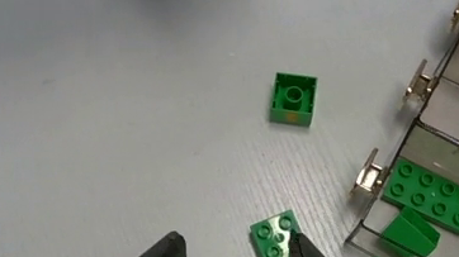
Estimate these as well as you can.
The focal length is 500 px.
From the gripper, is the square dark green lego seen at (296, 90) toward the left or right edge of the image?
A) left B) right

B

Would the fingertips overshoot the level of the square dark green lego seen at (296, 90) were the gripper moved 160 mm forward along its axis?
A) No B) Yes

A

